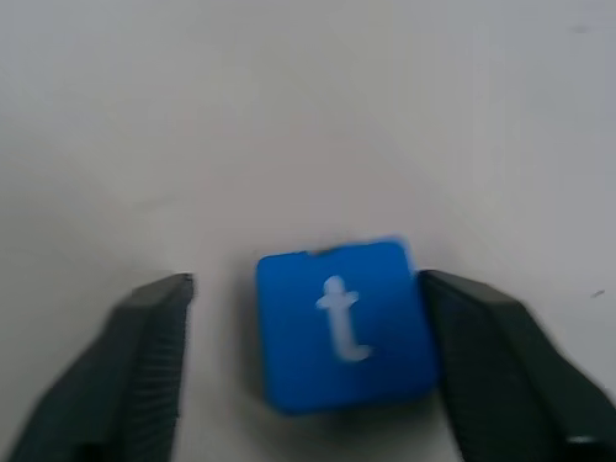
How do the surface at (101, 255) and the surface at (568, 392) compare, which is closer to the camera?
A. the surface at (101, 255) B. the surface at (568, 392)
B
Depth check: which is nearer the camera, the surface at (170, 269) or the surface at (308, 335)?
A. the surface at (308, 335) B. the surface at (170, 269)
A
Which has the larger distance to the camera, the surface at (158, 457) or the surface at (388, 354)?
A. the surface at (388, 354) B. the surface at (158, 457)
A
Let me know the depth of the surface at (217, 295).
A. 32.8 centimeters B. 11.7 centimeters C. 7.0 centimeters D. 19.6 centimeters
B
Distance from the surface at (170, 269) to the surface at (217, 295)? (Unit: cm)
1.4 centimeters.
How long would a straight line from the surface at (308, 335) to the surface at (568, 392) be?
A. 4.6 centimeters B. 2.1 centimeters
A
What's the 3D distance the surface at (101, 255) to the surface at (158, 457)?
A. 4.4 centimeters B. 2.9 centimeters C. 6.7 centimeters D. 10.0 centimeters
C
